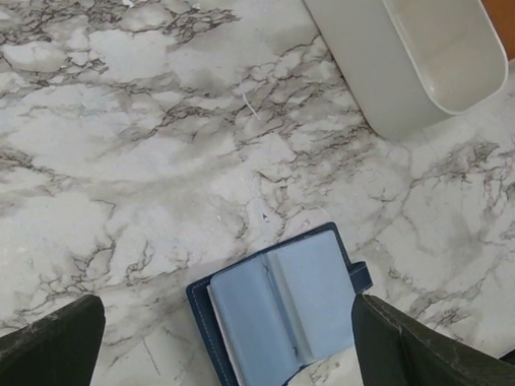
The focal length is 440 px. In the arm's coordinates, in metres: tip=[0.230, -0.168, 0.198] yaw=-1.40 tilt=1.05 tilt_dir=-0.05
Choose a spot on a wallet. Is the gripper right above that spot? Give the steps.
Wallet: at (272, 304)
Where the gripper would land: (147, 308)
Error right in the picture ≈ 0.092 m
Error up in the picture ≈ 0.003 m
Picture right, in the arm's axes = (cos(yaw), sin(yaw)) = (cos(-1.40), sin(-1.40)) = (0.170, -0.985)
Picture up, in the arm's axes = (-sin(yaw), cos(yaw)) = (0.985, 0.170)
Move = error right * picture right + error up * picture up = 0.092 * (0.170, -0.985) + 0.003 * (0.985, 0.170) = (0.019, -0.090) m
New position = tip + move = (0.230, -0.168) + (0.019, -0.090) = (0.249, -0.258) m
Distance to move = sqrt(0.019^2 + (-0.090)^2) = 0.092 m
Lined up (within 0.02 m)? 0.092 >= 0.02, so no
